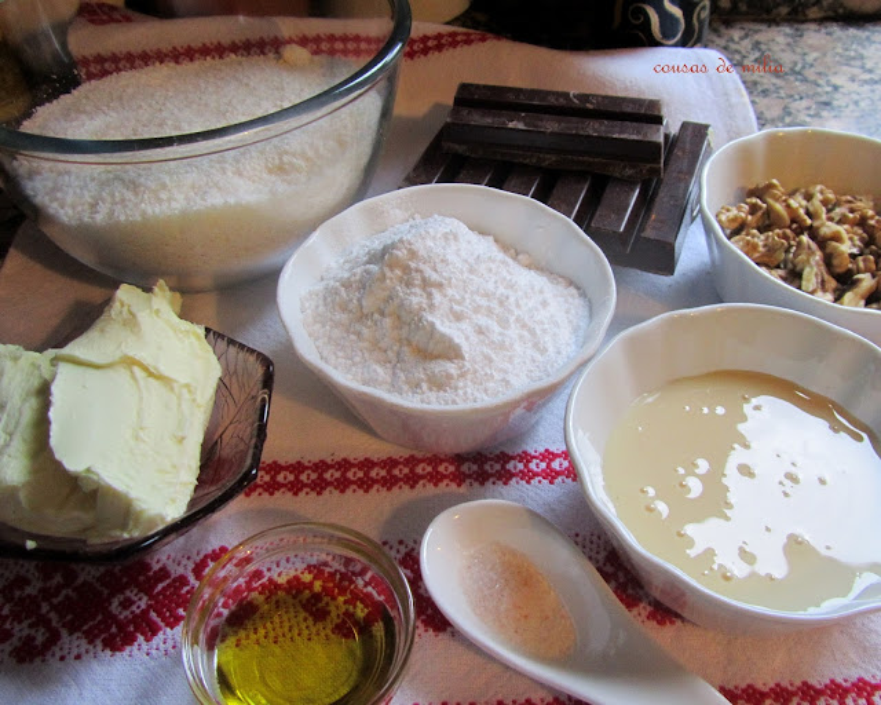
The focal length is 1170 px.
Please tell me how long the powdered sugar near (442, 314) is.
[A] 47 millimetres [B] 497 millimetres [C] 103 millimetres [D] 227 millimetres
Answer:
C
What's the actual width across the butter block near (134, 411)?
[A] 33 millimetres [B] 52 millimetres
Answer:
B
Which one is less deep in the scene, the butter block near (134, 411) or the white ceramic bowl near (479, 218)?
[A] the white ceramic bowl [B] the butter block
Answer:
B
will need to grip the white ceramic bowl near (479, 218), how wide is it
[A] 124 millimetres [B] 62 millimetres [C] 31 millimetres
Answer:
A
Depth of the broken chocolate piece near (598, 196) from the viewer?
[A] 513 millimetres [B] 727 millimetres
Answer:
A
